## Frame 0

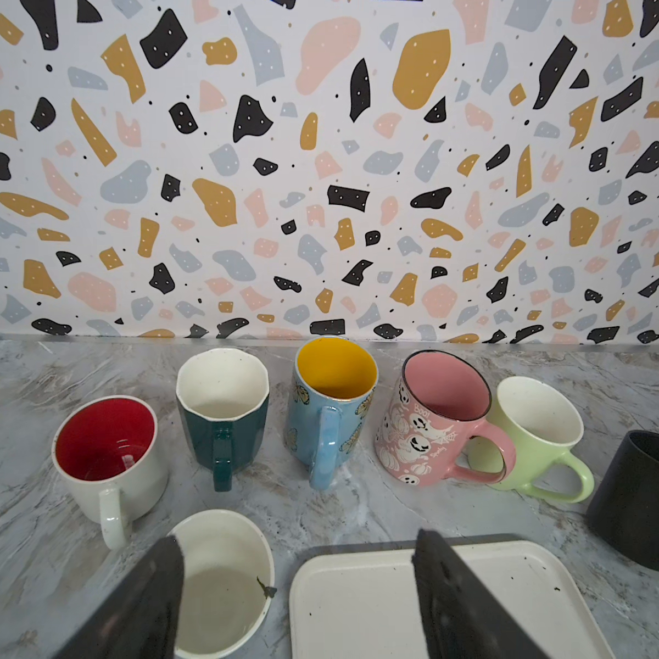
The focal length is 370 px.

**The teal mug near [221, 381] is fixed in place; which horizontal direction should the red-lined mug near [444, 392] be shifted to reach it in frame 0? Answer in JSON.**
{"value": "left"}

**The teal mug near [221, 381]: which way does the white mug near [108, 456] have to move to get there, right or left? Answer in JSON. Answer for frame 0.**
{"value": "right"}

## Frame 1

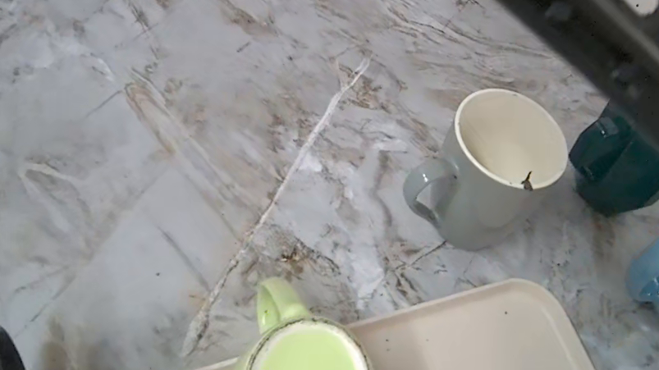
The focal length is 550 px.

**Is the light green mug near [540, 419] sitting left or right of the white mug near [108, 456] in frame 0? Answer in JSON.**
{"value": "right"}

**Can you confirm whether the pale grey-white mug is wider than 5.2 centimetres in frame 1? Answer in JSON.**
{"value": true}

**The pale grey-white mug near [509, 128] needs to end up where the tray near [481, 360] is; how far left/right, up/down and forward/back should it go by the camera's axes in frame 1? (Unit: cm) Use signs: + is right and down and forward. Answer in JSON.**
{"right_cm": -2.2, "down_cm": 15.1, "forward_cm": -2.0}

